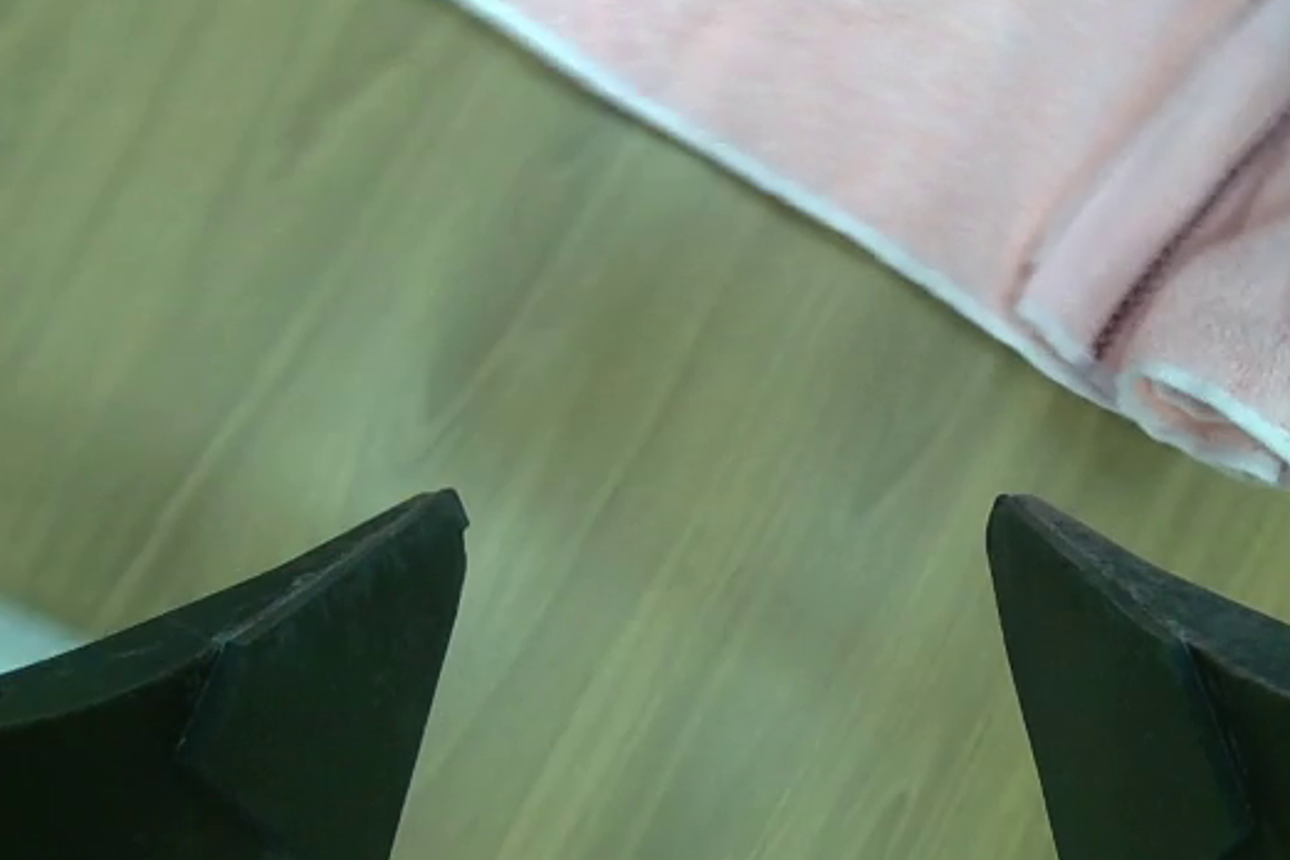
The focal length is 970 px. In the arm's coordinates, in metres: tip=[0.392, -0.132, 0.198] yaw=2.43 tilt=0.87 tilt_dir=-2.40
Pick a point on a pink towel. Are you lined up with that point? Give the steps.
Pink towel: pixel (962, 28)
Where the gripper would land, going straight down: (672, 439)
Error right in the image ~ 0.101 m
Error up in the image ~ 0.143 m
Image right, in the arm's axes = (cos(yaw), sin(yaw)) = (cos(2.43), sin(2.43)) = (-0.757, 0.653)
Image up, in the arm's axes = (-sin(yaw), cos(yaw)) = (-0.653, -0.757)
Move = error right * image right + error up * image up = 0.101 * (-0.757, 0.653) + 0.143 * (-0.653, -0.757) = (-0.170, -0.042) m
Goal = tip + move = (0.392, -0.132) + (-0.170, -0.042) = (0.222, -0.174) m
Length of the move = sqrt((-0.170)**2 + (-0.042)**2) = 0.175 m
Lined up (within 0.02 m)? 0.175 >= 0.02, so no
